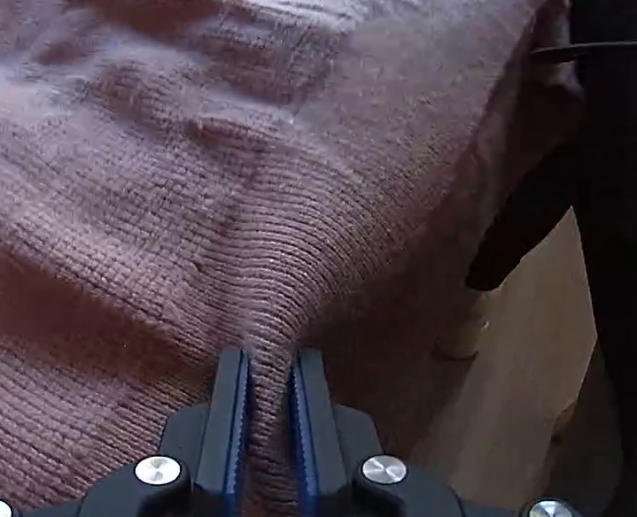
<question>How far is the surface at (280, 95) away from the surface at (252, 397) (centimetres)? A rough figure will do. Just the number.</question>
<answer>9</answer>
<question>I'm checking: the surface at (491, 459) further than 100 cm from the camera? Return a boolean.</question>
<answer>False</answer>
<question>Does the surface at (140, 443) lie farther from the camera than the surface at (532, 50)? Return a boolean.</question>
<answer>False</answer>
